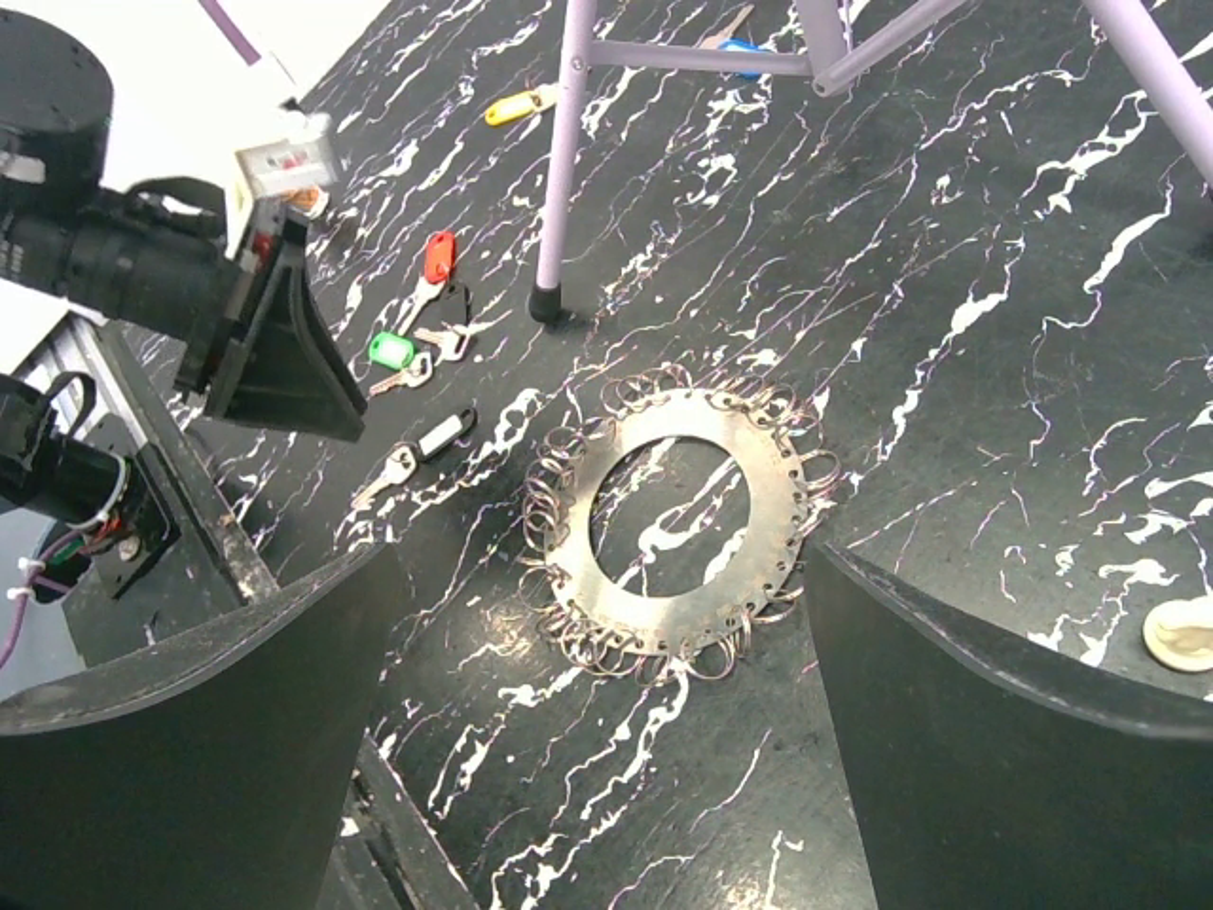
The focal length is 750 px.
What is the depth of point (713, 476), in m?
0.371
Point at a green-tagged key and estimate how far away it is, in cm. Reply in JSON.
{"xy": [393, 351], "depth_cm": 51.9}
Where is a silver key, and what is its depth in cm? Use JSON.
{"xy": [402, 463], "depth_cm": 47.1}
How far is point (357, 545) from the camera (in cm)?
46.1
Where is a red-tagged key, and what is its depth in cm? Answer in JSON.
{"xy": [440, 251], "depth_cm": 54.5}
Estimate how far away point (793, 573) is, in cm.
33.3
